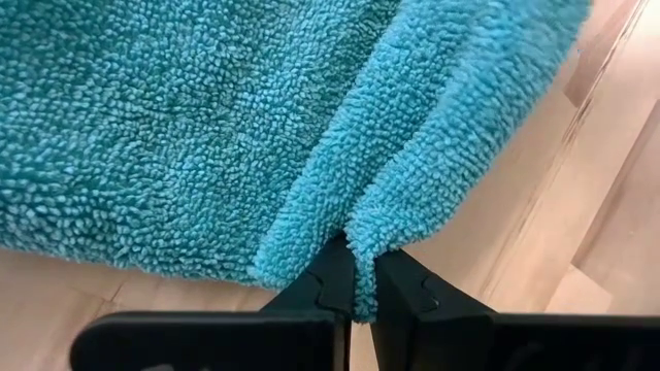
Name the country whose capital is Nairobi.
Nairobi is the capital of Kenya.
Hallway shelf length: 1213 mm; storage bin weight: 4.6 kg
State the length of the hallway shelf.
The hallway shelf is 1213 mm long.
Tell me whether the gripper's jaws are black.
Yes, the gripper's jaws are black.
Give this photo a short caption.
Gripper pinching a teal towel
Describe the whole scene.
A fluffy teal cloth, like a towel, is folded over itself and fills much of the view. Black gripper jaws at the bottom pinch a corner of it. Beneath it is a light wood-look surface with plank lines.
In three-dimensional space, how far apart are the surface at 473,72 and the teal towel near 357,249? No need to be exact.
6 centimeters
How far is the teal towel near 357,249 from where the picture was taken? No need to be exact.
9 centimeters
